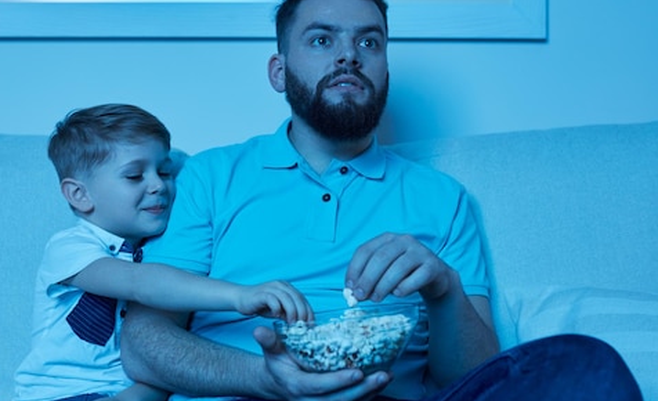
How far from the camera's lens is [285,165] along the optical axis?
5.18 ft

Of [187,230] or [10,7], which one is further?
[10,7]

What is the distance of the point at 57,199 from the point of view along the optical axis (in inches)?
65.9

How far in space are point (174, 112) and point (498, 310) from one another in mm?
908

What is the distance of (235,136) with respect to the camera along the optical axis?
200cm

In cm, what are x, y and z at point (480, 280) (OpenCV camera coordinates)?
(28, 15, 154)

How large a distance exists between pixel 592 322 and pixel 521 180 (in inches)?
14.3

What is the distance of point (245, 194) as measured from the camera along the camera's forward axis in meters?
1.54

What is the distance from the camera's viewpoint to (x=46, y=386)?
58.6 inches

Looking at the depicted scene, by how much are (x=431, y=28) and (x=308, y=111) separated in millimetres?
516

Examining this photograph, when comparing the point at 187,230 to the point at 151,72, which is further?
the point at 151,72

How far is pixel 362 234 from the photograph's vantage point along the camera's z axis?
1.52 meters

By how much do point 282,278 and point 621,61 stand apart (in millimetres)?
1094

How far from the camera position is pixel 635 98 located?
6.68 ft

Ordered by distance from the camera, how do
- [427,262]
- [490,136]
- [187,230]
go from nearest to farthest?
[427,262] < [187,230] < [490,136]

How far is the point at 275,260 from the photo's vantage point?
4.85 feet

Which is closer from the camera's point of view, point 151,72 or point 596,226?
point 596,226

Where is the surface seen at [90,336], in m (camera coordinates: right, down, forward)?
(-0.44, 0.25, 1.48)

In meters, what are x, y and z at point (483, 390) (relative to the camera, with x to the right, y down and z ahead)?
(0.20, 0.25, 1.08)

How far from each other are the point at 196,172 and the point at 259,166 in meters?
0.12

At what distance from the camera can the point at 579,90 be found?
2033 millimetres

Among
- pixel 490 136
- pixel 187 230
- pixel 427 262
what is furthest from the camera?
pixel 490 136

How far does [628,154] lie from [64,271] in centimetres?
113
